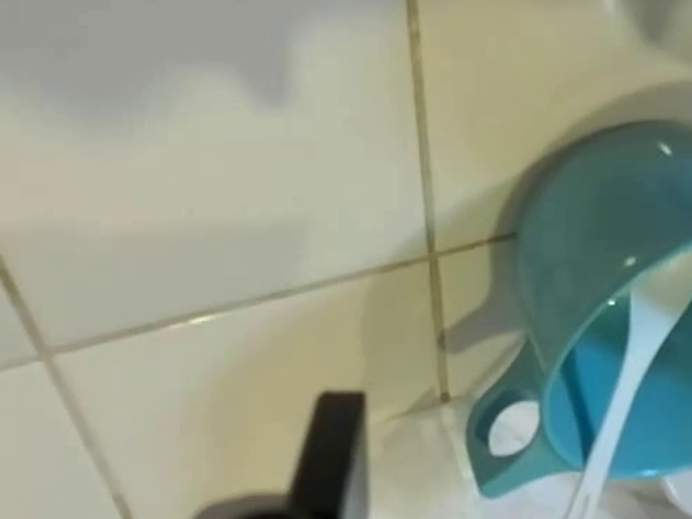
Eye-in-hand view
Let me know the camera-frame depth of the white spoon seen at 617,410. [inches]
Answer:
roughly 11.2 in
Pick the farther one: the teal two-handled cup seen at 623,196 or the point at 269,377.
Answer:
the point at 269,377
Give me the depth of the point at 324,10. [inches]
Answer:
roughly 9.8 in
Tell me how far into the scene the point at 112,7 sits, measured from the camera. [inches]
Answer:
roughly 9.4 in
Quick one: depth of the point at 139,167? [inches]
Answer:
roughly 10.5 in
